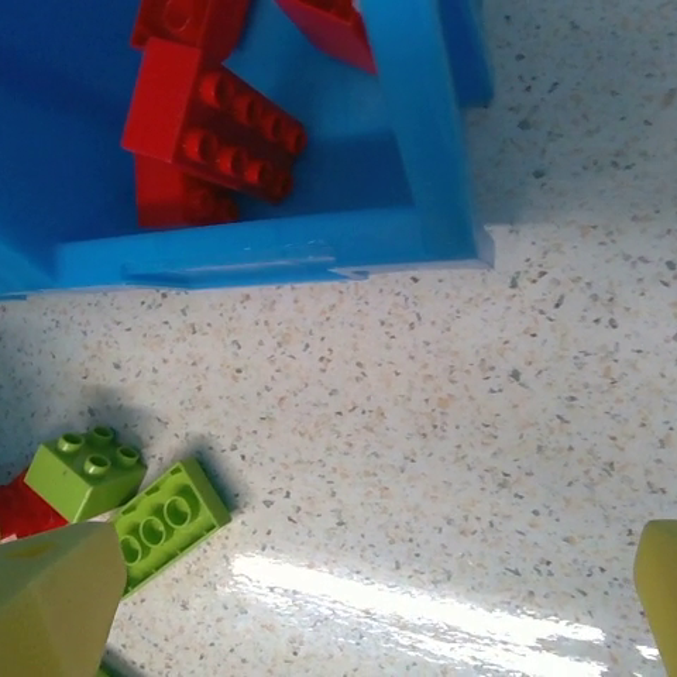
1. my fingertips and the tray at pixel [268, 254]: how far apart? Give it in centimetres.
roughly 9.3 cm
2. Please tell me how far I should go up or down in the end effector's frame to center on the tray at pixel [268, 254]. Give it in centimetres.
up: 2.6 cm
